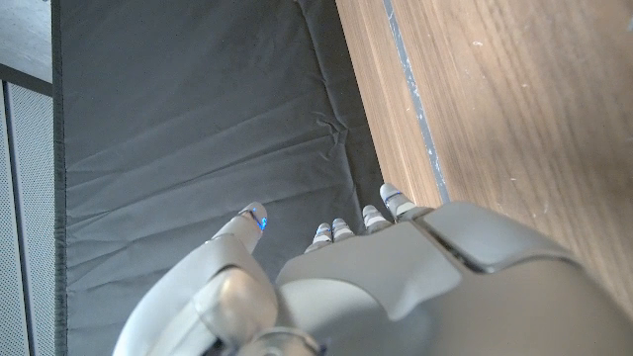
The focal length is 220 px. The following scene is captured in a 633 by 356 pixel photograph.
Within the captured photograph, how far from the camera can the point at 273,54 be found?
54.7cm

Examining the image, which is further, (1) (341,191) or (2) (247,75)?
(2) (247,75)

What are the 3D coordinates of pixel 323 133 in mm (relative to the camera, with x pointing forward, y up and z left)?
(507, 106, -28)

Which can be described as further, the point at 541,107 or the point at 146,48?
the point at 146,48

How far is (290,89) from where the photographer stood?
20.83 inches

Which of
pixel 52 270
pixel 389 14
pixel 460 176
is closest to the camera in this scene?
pixel 460 176

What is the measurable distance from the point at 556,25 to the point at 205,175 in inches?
22.51

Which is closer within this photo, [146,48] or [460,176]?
[460,176]

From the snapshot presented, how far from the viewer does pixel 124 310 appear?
0.52m

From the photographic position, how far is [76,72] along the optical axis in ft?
2.07

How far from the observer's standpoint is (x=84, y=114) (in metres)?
0.61

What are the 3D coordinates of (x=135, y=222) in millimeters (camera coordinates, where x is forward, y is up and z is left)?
(544, -87, 437)

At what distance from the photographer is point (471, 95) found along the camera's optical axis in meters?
0.15

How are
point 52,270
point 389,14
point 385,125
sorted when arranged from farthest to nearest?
point 52,270
point 385,125
point 389,14

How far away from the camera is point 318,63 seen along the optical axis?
0.53m

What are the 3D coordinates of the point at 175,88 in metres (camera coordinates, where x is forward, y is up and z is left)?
(0.579, 0.231, 0.358)

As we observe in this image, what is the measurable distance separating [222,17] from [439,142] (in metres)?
0.64

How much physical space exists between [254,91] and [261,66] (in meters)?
0.06

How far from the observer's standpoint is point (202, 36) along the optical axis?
58.6 centimetres

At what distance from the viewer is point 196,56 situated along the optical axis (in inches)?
22.86

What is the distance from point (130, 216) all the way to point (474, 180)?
69.5cm

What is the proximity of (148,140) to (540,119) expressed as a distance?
0.71 meters

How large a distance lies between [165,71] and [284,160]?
1.331 ft
